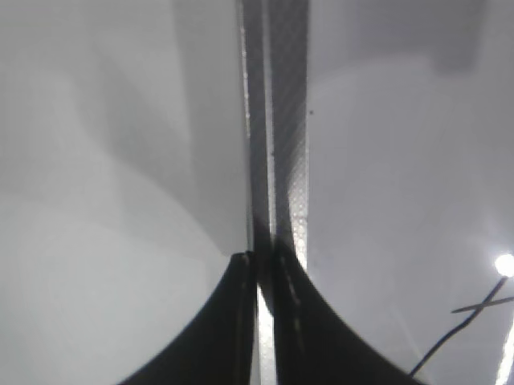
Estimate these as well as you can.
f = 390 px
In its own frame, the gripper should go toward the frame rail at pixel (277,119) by 0.3 centimetres right and 5.3 centimetres up.
